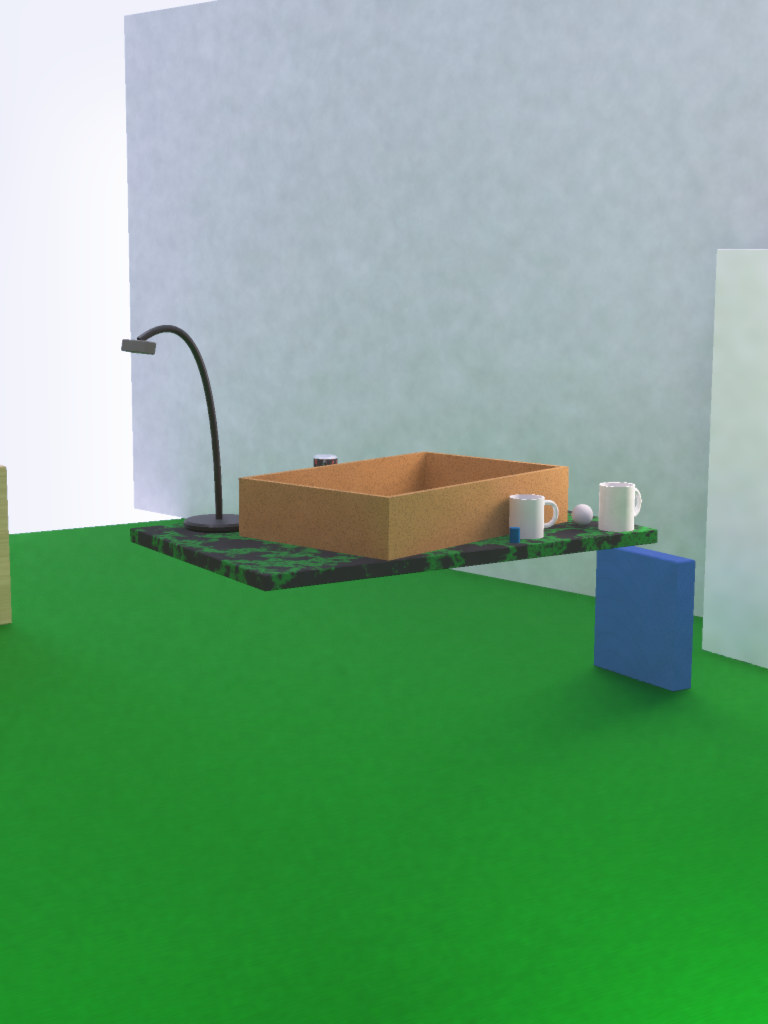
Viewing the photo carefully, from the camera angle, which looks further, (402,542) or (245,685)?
(245,685)

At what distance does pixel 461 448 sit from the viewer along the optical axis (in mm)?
6764

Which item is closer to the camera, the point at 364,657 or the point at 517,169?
the point at 364,657

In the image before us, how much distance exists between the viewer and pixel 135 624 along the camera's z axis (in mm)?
5835

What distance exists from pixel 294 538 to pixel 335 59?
435.3 cm

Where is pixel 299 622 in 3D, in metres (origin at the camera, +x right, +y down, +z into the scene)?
(-0.309, 0.404, 5.879)

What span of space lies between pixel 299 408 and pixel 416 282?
0.949 meters

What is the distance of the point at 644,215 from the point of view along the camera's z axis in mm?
5984

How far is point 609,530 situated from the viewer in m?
3.366

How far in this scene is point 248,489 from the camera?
10.688 feet

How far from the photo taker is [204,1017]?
111.99 inches

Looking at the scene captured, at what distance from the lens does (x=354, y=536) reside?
3.085 m

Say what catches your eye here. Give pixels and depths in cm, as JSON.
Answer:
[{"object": "ball", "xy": [582, 514], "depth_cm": 341.5}]

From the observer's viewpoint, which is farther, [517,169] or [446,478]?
[517,169]

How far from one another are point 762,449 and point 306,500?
2.455 m

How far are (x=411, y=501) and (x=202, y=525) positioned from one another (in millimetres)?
499

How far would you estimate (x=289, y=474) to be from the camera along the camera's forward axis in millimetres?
3366

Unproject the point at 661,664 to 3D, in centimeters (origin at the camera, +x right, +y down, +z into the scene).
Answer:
(86.2, 47.4, 500.0)
